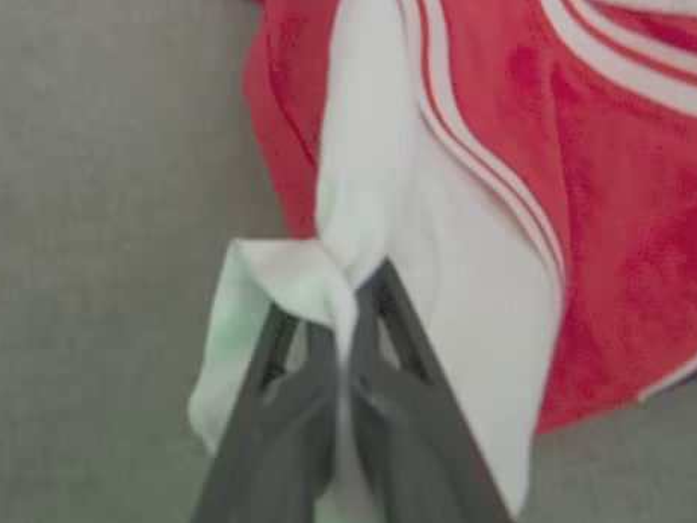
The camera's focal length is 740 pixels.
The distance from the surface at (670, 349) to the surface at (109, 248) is 6.1 in.
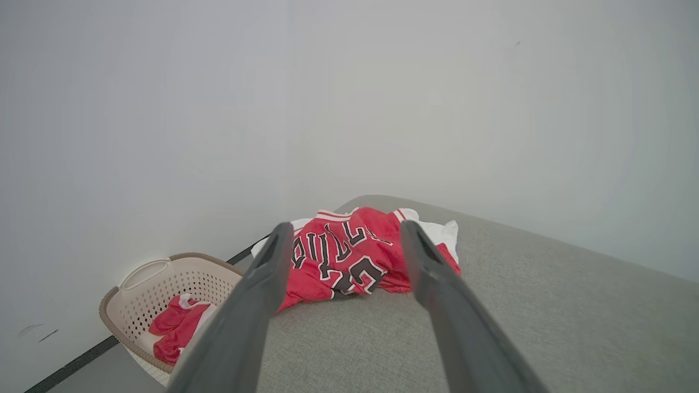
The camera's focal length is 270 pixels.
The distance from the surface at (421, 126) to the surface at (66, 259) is 31.3 in.
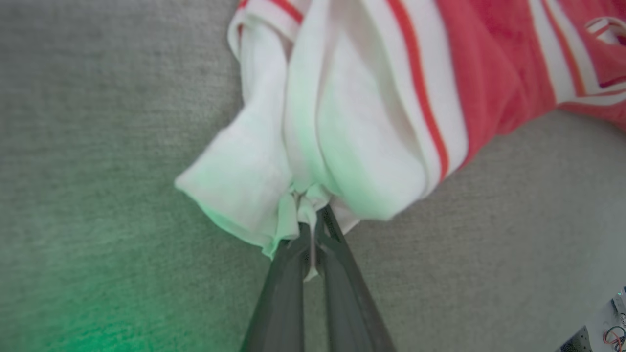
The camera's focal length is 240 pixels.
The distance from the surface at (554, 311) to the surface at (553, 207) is 2.3 in.
